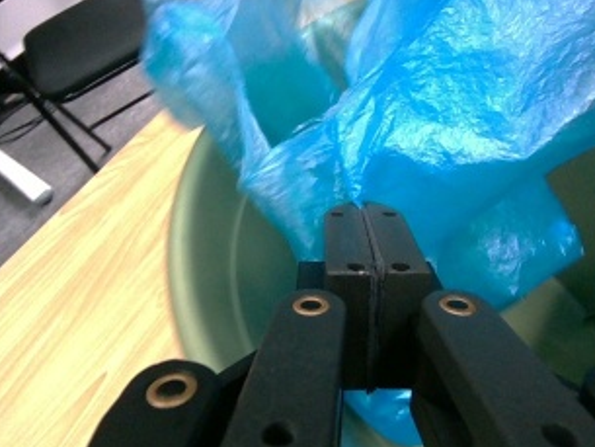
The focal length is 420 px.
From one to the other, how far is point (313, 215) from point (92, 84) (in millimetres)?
1090

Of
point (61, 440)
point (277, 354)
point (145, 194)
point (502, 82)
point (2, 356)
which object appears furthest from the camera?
point (145, 194)

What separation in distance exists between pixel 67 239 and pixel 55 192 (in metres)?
1.209

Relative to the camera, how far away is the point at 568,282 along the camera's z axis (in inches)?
9.55

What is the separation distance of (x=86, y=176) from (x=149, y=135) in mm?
1130

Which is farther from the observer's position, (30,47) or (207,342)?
(30,47)

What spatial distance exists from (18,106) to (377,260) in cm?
220.7

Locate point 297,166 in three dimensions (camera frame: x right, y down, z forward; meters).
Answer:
(0.000, -0.017, 0.125)

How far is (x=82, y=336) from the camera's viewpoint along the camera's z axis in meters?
0.375

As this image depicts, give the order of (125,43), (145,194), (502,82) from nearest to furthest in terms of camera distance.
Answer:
(502,82) → (145,194) → (125,43)

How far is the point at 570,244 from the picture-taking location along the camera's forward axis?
5.31 inches

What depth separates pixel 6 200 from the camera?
1.547 metres

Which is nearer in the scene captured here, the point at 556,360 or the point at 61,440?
the point at 556,360

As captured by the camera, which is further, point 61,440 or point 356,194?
point 61,440

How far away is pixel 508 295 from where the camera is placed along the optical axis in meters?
0.131

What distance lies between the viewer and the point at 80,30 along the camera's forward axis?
1127 mm

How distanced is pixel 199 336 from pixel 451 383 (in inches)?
3.28

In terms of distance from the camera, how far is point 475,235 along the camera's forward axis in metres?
0.130

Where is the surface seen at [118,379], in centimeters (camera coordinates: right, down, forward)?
(-14.2, 12.4, 34.2)

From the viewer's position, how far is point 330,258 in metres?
0.084

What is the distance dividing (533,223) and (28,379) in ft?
1.324

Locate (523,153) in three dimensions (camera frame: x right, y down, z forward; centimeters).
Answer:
(6.1, -1.9, 11.0)

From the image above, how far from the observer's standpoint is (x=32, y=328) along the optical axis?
395 mm
